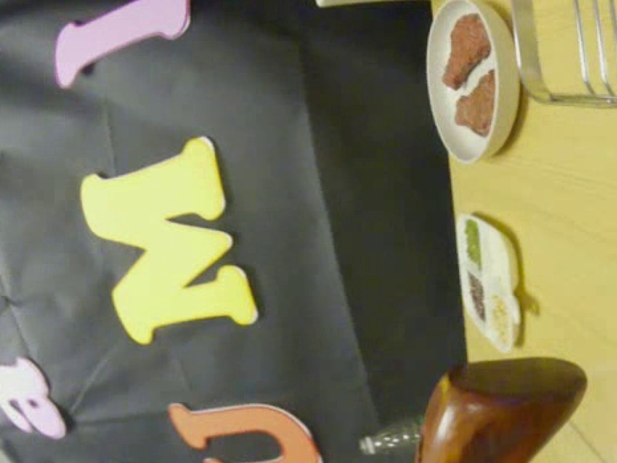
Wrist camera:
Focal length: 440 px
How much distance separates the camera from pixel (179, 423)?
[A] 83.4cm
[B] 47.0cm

A

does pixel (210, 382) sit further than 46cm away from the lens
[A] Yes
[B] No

A

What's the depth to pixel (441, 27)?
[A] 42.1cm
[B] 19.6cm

A

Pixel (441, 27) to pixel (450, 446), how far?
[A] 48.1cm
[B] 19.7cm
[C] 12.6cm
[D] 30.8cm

A

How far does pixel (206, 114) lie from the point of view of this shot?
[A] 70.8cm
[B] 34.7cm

A

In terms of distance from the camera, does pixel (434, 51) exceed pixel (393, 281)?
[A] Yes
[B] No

B

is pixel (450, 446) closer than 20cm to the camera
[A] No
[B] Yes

B

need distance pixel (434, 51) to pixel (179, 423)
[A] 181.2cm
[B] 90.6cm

B

